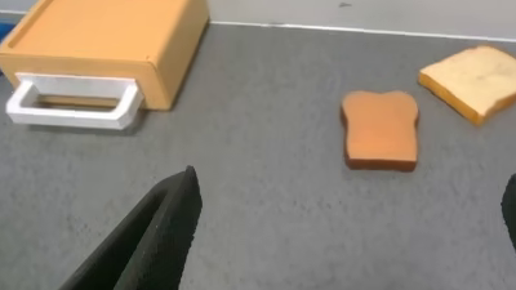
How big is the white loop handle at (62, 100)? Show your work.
Physical size ≈ 15.1 cm
Edge pixels: (11, 98), (140, 105)
Size in the image = √((140 − 11)² + (105 − 98)²) = 129 px
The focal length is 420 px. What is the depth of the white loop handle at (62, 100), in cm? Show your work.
Distance = focal length × physical size ÷ size in the image = 420 × 15.1 ÷ 129 = 49.2 cm
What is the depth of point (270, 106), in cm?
54.9
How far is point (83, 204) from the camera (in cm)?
45.8
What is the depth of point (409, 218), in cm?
45.2
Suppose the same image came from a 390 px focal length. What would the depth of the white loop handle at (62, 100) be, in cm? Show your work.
Distance = focal length × physical size ÷ size in the image = 390 × 15.1 ÷ 129 = 45.7 cm
